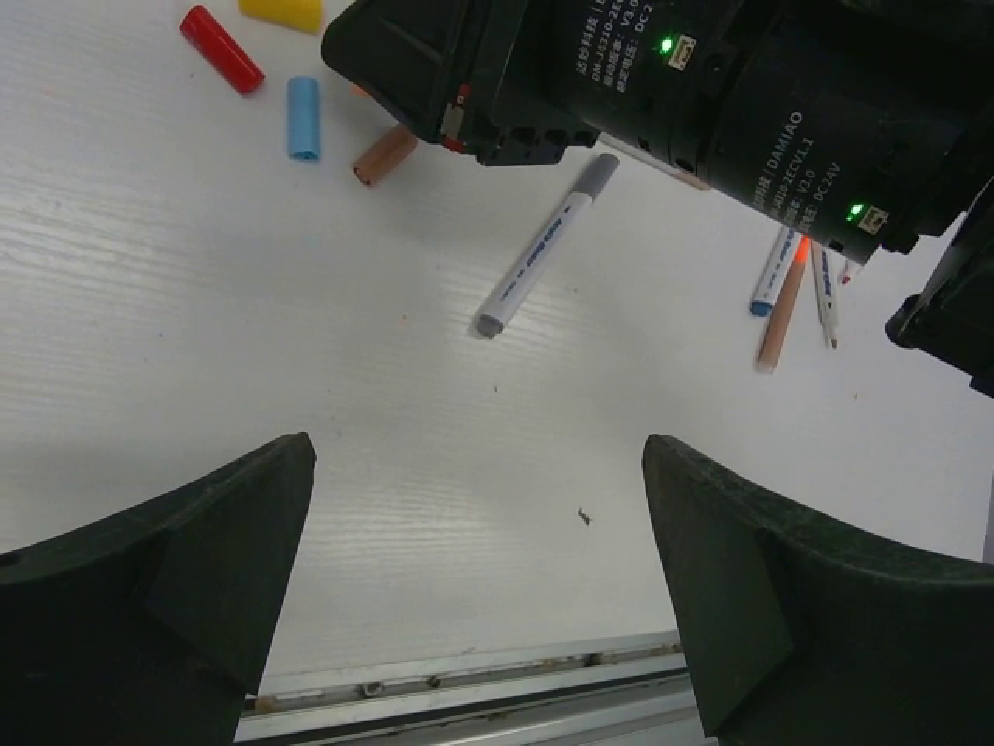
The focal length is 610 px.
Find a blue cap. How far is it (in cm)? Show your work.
Pixel: (303, 118)
Opposite edges: (303, 76), (303, 159)
Size in pixels = 159 - 76 = 83 px
Real size ≈ 3.3 cm
Depth = focal length · real size / size in pixels = 610 · 3.3 / 83 = 24.3 cm
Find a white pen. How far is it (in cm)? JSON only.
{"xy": [544, 250], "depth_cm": 30.6}
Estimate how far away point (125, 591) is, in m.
0.077
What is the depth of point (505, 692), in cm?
32.5
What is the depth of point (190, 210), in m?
0.228
